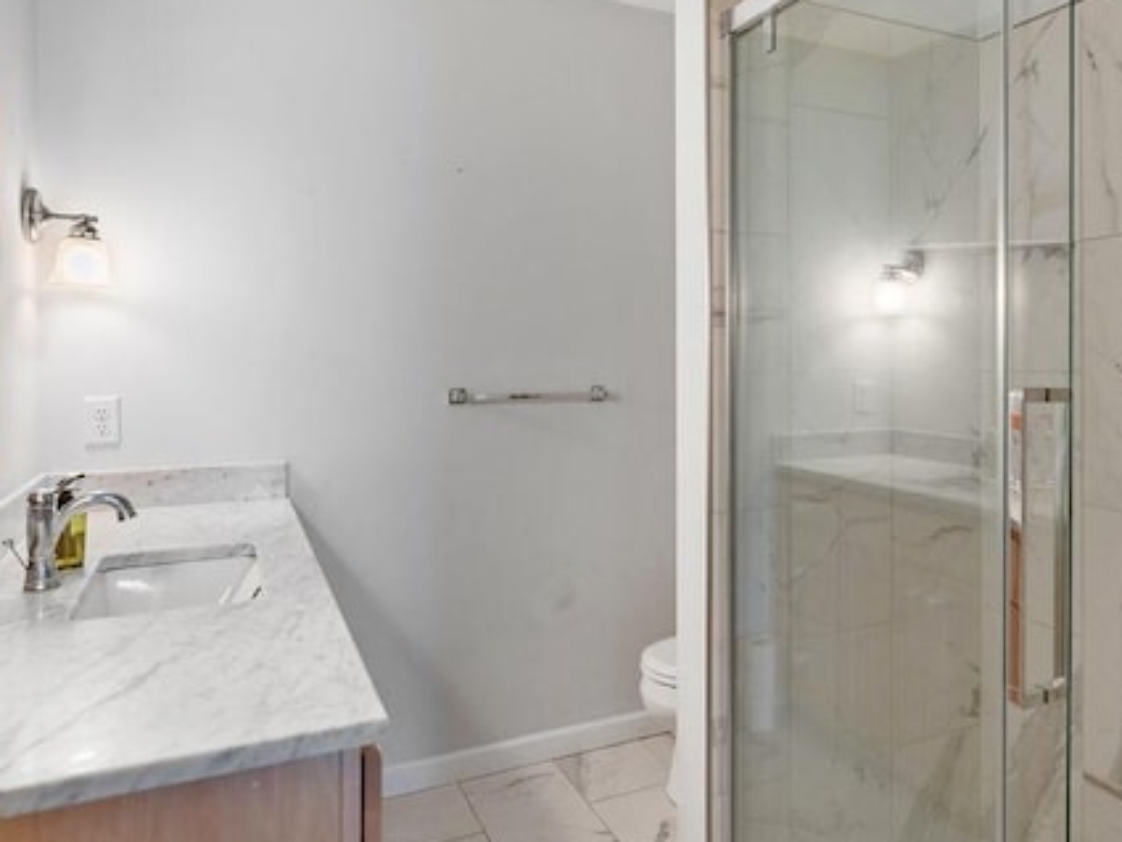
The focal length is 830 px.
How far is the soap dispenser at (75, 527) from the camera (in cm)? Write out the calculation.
Edge pixels: (73, 474), (69, 570)
Physical span ≈ 19.1 cm
Span in pixels = sqrt((73 - 69)^2 + (570 - 474)^2) = 96 px
Depth = focal length * physical span / span in pixels = 830 * 19.1 / 96 = 165.1 cm
